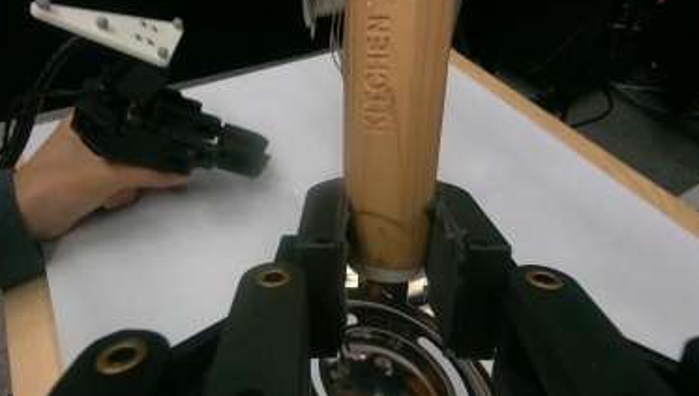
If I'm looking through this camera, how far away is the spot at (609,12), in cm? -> About 129.6 cm from the camera.
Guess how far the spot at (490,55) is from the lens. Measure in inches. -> That's 57.8 in.
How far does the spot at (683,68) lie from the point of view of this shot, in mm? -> The camera is 1487 mm from the spot at (683,68).
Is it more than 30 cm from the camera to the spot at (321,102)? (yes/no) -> Yes.
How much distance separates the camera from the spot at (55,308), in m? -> I'd estimate 0.288 m.
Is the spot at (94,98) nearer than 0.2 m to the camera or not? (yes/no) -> No.
